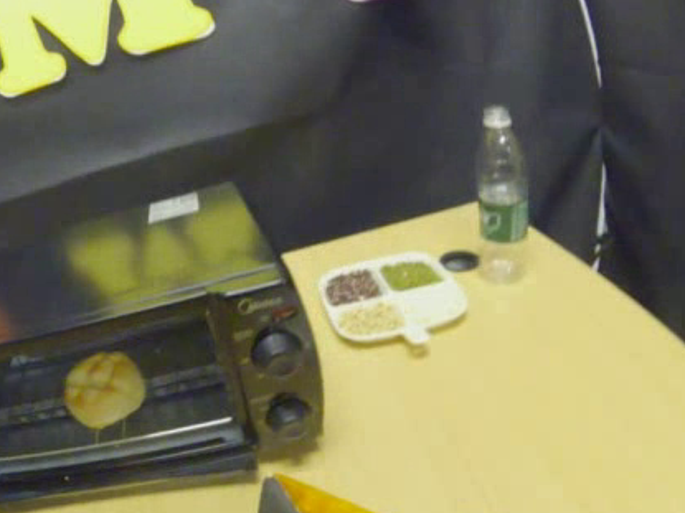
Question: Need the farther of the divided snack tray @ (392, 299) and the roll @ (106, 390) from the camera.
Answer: the divided snack tray

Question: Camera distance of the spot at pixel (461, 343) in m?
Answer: The spot at pixel (461, 343) sits about 0.555 metres away.

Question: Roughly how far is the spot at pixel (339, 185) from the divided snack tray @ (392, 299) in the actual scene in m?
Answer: They're about 0.336 metres apart.

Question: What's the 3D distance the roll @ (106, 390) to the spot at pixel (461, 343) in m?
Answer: ~0.366 metres

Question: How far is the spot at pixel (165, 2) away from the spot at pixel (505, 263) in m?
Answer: They're about 0.633 metres apart.

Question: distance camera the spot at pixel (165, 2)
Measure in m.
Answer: It's about 0.704 metres away.

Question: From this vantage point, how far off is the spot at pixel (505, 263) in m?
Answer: The camera is 0.630 metres from the spot at pixel (505, 263).

